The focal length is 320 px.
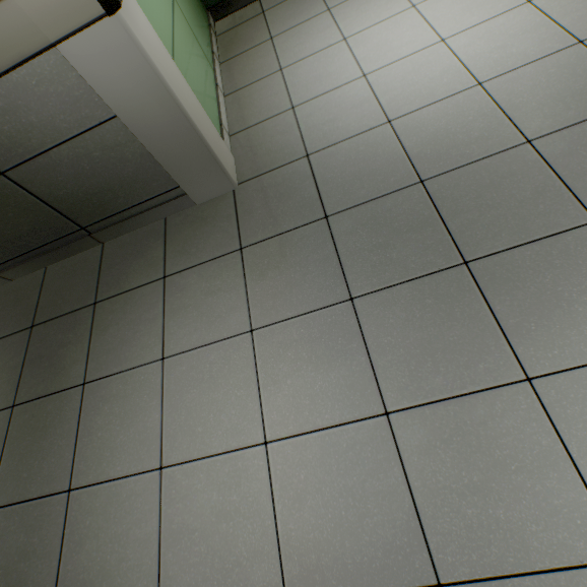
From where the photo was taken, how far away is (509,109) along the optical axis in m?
1.62

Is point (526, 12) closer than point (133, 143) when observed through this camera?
No

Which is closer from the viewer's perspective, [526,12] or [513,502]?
[513,502]

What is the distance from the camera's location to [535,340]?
1.17 m

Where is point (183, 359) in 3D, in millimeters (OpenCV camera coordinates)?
(-551, 327, 1635)

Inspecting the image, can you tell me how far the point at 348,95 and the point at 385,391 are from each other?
1.83 metres

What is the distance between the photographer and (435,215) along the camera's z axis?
4.95ft

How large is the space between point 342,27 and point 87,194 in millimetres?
2169

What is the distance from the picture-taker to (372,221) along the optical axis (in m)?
1.61

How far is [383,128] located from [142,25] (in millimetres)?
1267

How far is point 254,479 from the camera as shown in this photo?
4.22 ft

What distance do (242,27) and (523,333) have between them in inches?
132

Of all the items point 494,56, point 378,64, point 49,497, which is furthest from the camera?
point 378,64

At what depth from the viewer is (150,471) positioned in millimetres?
1442

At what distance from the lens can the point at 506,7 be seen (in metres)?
1.93

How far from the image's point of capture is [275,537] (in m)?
1.18

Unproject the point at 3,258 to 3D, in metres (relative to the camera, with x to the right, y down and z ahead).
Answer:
(-1.98, -0.24, 2.23)

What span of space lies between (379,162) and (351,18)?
1.51m

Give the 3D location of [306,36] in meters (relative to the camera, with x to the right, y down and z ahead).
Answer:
(0.10, -2.02, 2.52)

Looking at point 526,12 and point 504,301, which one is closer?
point 504,301

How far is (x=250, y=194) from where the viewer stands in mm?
1976

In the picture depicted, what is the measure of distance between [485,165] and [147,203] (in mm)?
1903

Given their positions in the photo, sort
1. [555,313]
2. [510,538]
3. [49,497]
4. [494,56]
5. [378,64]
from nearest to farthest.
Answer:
[510,538]
[555,313]
[49,497]
[494,56]
[378,64]
